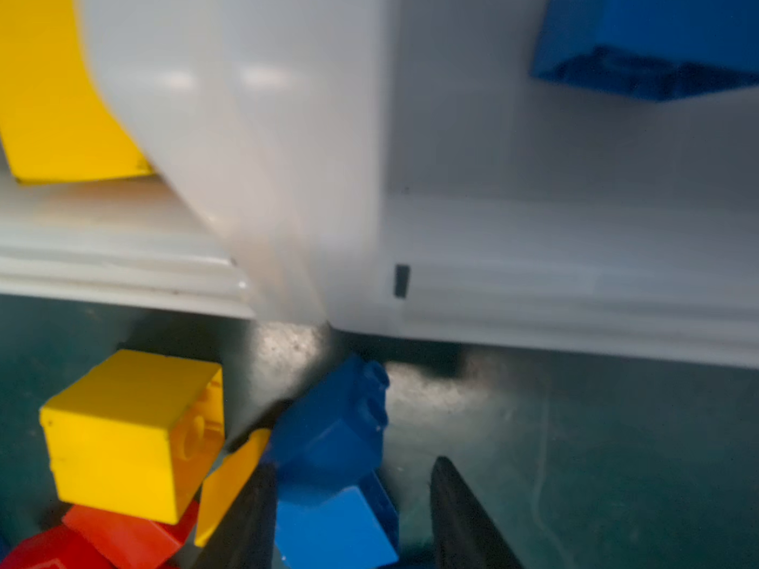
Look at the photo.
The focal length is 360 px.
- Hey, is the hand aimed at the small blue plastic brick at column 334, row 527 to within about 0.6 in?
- No
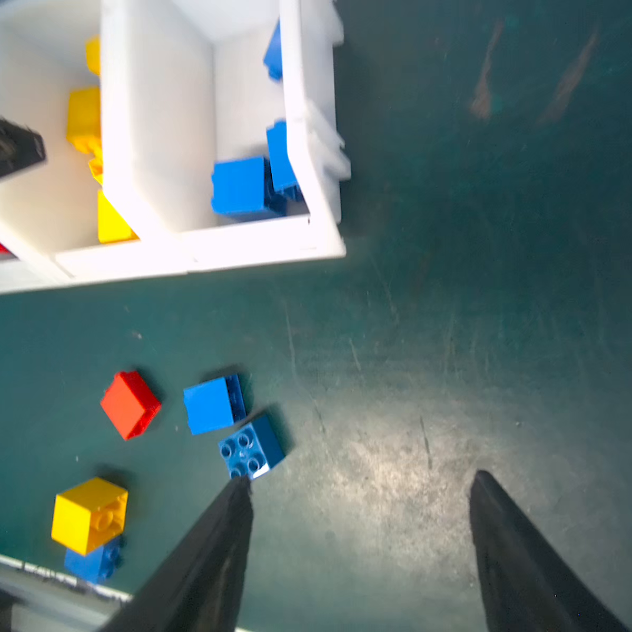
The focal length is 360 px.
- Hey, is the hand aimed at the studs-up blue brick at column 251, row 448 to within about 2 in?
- No
